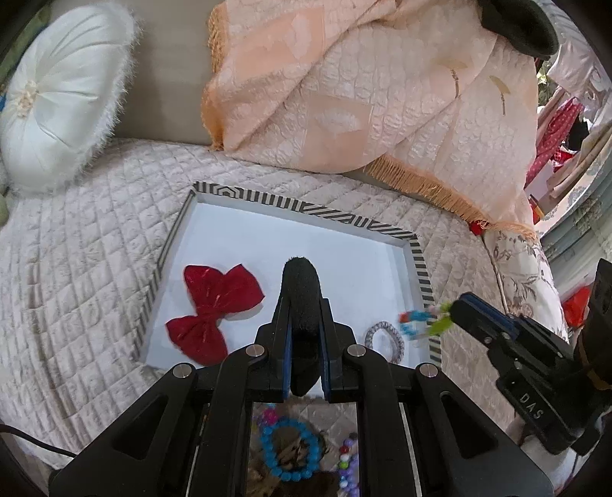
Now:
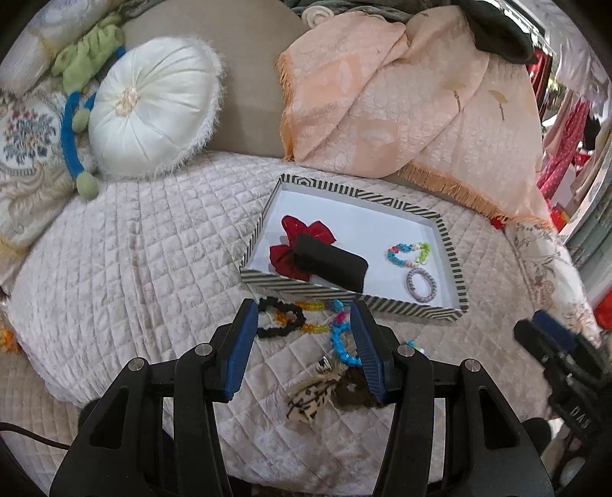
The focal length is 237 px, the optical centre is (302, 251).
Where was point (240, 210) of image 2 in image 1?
[141, 241]
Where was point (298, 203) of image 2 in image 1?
[219, 222]
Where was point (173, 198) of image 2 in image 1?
[71, 223]
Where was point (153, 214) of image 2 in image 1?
[50, 251]
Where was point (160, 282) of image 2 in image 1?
[62, 357]
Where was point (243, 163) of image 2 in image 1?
[158, 158]
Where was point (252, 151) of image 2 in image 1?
[174, 138]
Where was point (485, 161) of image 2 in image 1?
[476, 161]
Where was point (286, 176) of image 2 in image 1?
[201, 185]
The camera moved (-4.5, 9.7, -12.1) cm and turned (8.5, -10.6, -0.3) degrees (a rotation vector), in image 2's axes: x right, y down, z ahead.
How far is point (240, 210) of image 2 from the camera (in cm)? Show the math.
Same point in image 1: (141, 241)
Lens distortion: too large to triangulate
Depth by eye ≈ 40.1 cm
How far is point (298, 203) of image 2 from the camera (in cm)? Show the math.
Same point in image 1: (219, 222)
Lens distortion: small
Corrected for the turn = (219, 222) rotated by (-8.5, 10.6, 0.3) degrees = (266, 258)
Disparity in y = 258 - 203 = 55 px
Pixels from centre = 258 - 251 = 7 px
Depth = (focal length * move down - pixels from centre * move ahead) / disparity = (237 * 9.7 - 7 * (-12.1)) / 55 = (2298.9 - (-84.7)) / 55 = 2383.6 / 55 = 43.3 cm
